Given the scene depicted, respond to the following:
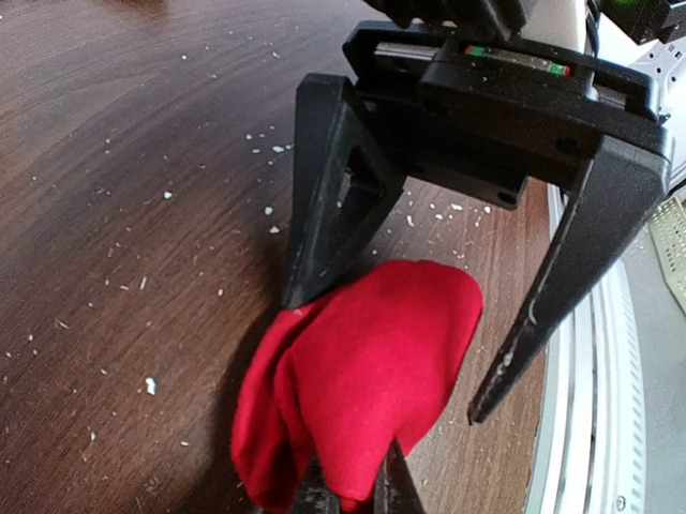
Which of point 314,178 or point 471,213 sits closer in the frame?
point 314,178

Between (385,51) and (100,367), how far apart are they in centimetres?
13.1

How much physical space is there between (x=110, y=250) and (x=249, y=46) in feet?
0.576

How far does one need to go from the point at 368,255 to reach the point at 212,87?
0.124 m

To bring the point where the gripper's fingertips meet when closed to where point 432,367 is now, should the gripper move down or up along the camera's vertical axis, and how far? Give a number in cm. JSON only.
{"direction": "up", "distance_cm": 2.6}

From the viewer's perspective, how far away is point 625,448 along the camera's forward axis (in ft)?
0.575

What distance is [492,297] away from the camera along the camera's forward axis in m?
0.185

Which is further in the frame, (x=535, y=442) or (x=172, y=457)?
(x=535, y=442)

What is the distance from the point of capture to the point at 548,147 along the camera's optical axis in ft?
0.270

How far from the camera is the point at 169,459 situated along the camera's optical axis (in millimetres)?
83

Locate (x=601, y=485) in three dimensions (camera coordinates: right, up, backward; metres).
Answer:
(0.147, -0.129, -0.151)

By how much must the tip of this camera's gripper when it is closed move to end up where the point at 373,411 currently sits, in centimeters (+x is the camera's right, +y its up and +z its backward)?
(0.4, 2.0, 1.8)

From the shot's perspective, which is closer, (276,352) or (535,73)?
(535,73)

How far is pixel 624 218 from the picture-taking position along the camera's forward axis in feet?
0.208

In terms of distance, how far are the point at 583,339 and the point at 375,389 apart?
0.676 ft

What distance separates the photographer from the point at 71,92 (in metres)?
0.124

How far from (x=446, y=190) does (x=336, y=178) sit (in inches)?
5.07

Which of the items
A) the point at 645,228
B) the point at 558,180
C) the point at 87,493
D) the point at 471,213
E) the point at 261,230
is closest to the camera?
the point at 87,493

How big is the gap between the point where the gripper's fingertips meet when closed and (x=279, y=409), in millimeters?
25

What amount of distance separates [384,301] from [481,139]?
0.063m

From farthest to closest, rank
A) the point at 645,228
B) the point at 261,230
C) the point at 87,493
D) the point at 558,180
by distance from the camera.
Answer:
the point at 645,228
the point at 261,230
the point at 558,180
the point at 87,493

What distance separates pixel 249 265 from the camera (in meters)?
0.128

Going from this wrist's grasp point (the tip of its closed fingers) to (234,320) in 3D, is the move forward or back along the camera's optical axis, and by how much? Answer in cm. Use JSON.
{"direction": "forward", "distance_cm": 2.1}

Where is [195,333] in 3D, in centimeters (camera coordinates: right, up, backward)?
(-5.0, -2.1, -10.6)

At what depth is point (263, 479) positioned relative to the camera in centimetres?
8.3

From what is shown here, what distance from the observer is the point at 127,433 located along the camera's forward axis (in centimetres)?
8.1

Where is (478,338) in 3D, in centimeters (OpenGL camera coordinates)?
(6.0, -3.5, -16.4)
